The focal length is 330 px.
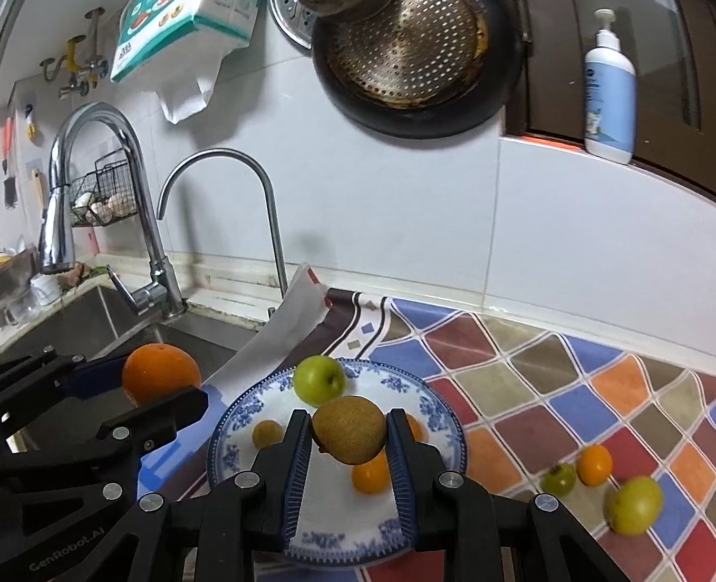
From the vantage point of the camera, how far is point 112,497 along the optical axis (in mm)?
61

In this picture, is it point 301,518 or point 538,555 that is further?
point 301,518

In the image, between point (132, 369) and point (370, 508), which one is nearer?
point (132, 369)

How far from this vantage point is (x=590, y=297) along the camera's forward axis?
31.1 centimetres

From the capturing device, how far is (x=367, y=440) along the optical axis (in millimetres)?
103

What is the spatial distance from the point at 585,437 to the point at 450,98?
1.148 feet

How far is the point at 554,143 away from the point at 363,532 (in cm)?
40.8

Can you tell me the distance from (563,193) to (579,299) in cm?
12.5

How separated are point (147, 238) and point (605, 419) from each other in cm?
67.8

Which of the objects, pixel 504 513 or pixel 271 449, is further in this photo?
pixel 271 449

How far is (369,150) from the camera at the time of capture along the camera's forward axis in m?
0.358

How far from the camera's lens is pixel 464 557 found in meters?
0.046

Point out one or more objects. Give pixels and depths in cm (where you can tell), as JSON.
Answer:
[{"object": "patterned cloth", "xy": [580, 379], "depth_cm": 30.7}, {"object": "dark pan", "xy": [417, 57], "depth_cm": 24.9}, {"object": "brown kiwi", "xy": [348, 428], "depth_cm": 10.4}, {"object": "small yellow-brown fruit", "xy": [267, 433], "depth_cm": 24.2}, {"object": "lotion bottle", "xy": [609, 94]}, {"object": "small green fruit", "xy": [559, 479], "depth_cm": 18.5}]

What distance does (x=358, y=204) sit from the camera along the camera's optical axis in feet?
1.295

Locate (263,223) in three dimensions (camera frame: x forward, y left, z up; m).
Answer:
(0.470, 0.141, 0.104)

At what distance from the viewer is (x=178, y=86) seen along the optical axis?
0.347 m

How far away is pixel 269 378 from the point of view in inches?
12.65

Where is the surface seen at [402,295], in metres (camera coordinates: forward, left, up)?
(0.405, -0.055, -0.005)
